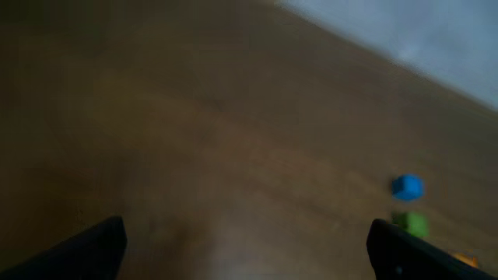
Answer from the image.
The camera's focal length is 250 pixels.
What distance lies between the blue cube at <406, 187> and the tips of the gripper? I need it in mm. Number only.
346
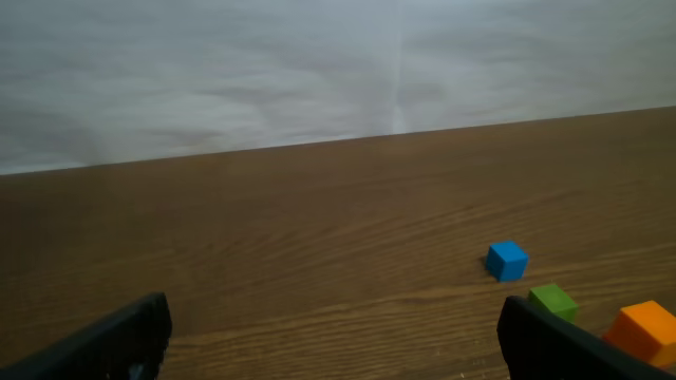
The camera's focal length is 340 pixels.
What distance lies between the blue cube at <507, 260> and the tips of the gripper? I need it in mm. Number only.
285
